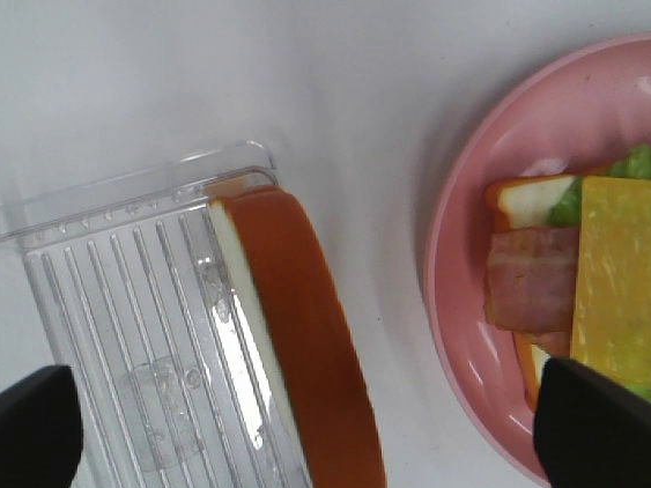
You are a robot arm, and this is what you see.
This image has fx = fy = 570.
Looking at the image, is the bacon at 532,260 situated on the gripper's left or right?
Right.
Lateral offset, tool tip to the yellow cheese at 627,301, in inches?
Right 5.4 inches.
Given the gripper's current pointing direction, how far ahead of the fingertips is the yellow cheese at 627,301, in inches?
Approximately 4.5 inches.
